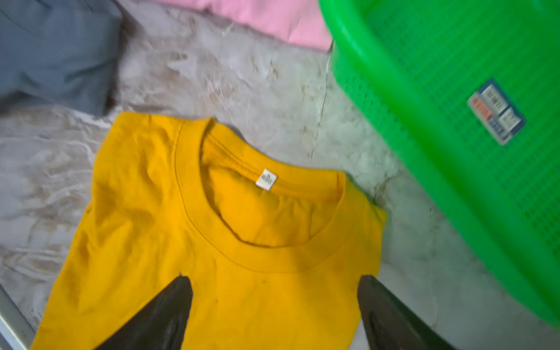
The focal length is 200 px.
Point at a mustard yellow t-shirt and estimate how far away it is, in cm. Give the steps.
Location: (212, 242)
Edge pixels: (77, 230), (380, 254)
Span in the image = √((380 − 77)² + (254 − 230)²) = 304 px
Physical span ≈ 26.9 cm
Distance = focal length × physical span / span in the image = 200 × 26.9 / 304 = 17.7 cm
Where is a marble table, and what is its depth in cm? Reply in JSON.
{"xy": [242, 75], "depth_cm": 19.3}
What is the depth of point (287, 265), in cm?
17.8
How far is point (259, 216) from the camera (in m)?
0.181
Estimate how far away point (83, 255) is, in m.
0.172
